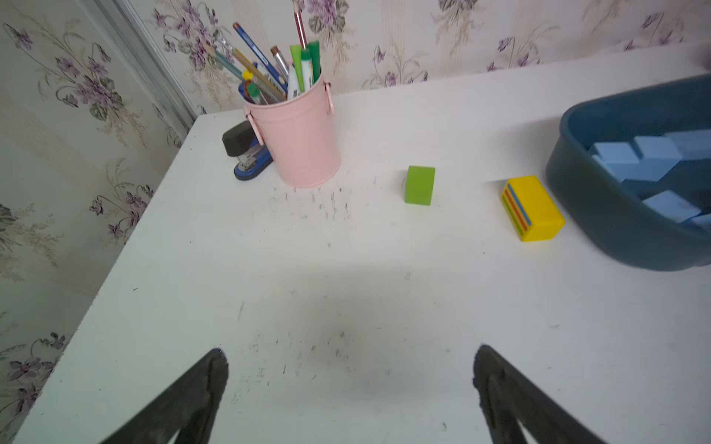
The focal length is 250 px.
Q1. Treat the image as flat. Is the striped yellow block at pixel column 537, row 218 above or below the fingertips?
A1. above

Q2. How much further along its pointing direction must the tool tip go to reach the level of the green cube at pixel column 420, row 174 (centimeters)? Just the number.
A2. 20.8

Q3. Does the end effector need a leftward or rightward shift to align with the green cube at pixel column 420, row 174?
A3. right

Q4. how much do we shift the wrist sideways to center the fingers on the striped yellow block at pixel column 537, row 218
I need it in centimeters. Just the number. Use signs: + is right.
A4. 17.1

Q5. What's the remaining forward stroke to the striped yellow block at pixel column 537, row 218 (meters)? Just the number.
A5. 0.142

